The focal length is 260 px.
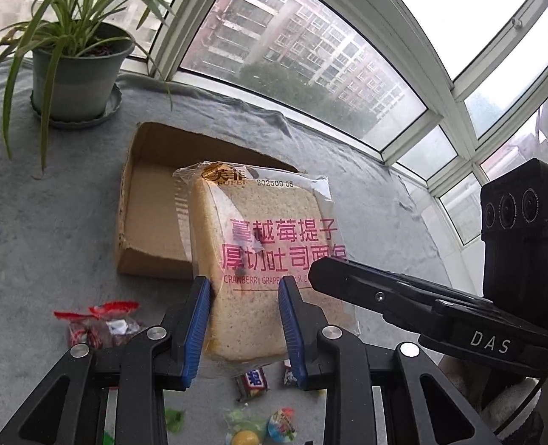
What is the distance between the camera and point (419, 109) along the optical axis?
2.673ft

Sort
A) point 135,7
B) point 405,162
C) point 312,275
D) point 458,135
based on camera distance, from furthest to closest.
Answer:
point 405,162
point 458,135
point 135,7
point 312,275

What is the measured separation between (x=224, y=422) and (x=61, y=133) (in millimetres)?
396

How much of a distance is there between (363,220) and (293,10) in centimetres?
49.6

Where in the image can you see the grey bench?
(18,240)

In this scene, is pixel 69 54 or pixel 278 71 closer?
pixel 69 54

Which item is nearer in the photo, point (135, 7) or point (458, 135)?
point (135, 7)

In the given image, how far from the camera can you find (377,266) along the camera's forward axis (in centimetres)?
52.7

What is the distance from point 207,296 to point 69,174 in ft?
0.84

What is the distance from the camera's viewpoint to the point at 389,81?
25.98 inches

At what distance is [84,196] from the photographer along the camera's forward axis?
0.765ft

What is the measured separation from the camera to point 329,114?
727mm

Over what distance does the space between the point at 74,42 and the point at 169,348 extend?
0.33m

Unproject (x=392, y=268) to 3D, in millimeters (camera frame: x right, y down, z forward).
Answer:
(279, 107, 563)

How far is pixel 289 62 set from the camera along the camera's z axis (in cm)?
53.2

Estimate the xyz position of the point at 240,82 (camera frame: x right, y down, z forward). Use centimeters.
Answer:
(-7.2, -32.5, 54.1)

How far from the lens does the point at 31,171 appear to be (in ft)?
0.65

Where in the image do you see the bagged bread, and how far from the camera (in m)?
(251, 257), 0.126 m

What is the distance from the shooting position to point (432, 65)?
21.25 inches
